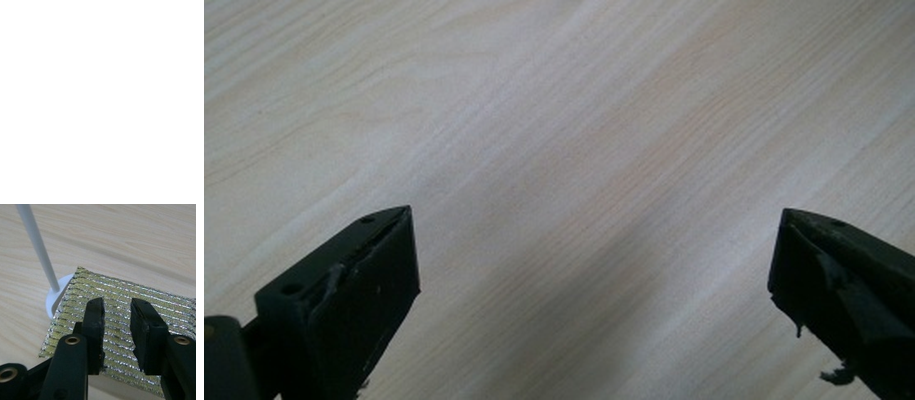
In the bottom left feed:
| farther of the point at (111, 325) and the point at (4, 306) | The point at (4, 306). |
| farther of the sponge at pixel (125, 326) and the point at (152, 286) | The point at (152, 286). |
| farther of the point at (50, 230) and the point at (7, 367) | The point at (50, 230). |
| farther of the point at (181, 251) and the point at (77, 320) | The point at (181, 251). |
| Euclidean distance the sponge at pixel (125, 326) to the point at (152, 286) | 3.5 in. |
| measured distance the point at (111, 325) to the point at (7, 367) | 3.7 in. |
